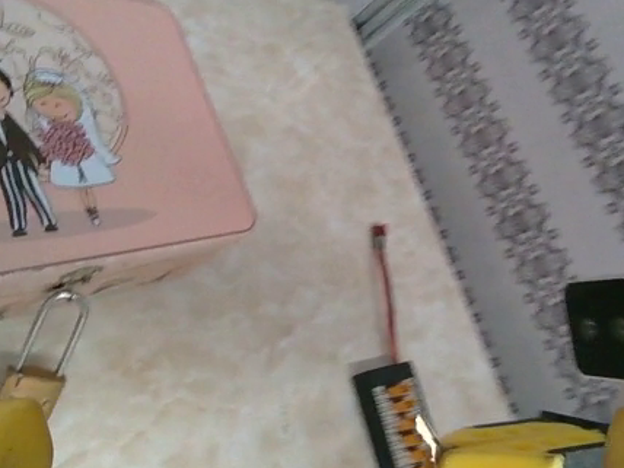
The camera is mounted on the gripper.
<question>Tell me whether the pink tin box at pixel [158, 145] is closer to the camera than the spot at pixel [187, 350].
a: No
b: Yes</question>
<answer>b</answer>
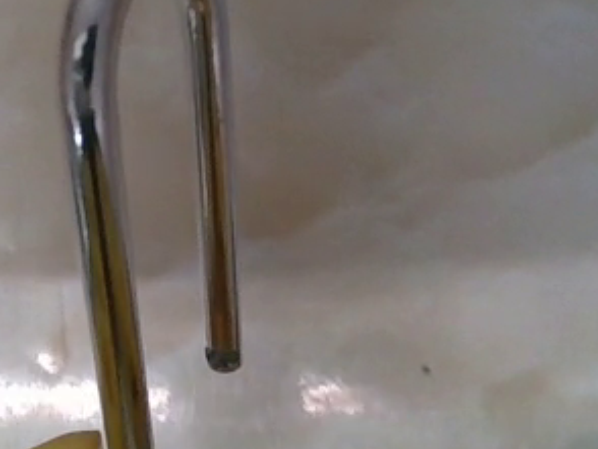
<question>Tell me whether the shackle at pixel [96, 200] is closer to the camera than the spot at pixel [208, 368].
a: Yes
b: No</question>
<answer>a</answer>
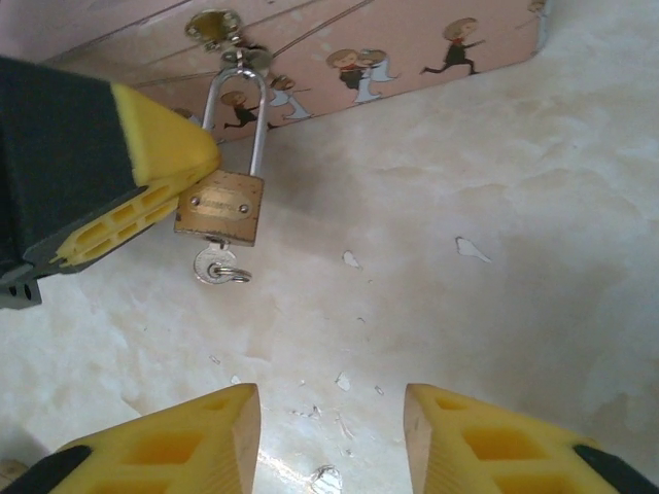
<question>Tell me whether the key at pixel [213, 263] is closer to the camera than the pink tin box at pixel [412, 72].
a: No
b: Yes</question>
<answer>b</answer>
